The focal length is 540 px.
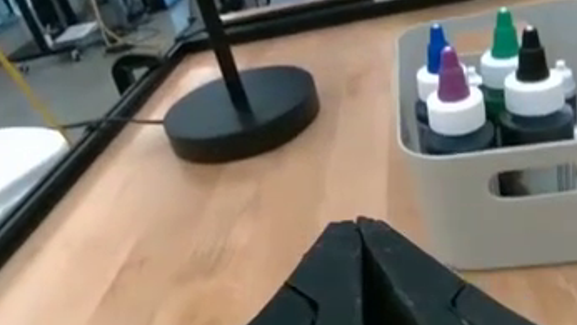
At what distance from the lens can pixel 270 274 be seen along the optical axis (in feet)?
1.12

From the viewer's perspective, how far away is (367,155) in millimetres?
429

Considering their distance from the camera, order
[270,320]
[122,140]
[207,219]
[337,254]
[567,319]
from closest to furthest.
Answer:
1. [270,320]
2. [337,254]
3. [567,319]
4. [207,219]
5. [122,140]

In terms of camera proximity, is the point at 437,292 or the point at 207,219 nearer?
the point at 437,292

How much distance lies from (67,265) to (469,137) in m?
0.30

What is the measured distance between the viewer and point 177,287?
355 millimetres

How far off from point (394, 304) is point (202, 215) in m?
0.35

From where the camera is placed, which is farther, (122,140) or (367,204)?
(122,140)

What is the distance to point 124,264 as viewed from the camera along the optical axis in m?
0.39

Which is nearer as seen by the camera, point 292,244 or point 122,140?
point 292,244

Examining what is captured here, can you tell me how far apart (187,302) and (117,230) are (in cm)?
12.2

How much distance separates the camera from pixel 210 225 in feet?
1.33

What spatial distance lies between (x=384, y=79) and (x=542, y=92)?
295mm

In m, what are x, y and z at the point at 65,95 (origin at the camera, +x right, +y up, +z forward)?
(-1.373, 0.414, 3.346)

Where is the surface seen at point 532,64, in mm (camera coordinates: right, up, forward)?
(119, 48, 259)

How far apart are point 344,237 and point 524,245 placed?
21.8 centimetres

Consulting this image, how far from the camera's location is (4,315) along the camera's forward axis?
1.240 feet

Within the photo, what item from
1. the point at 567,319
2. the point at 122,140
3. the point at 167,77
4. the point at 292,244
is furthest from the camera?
the point at 167,77

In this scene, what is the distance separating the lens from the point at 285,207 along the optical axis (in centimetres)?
40.0

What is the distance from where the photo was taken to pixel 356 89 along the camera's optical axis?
54.2cm

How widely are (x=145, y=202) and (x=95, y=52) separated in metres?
3.95

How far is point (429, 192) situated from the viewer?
27.0cm

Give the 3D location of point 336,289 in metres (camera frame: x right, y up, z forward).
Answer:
(0.007, -0.017, 0.074)
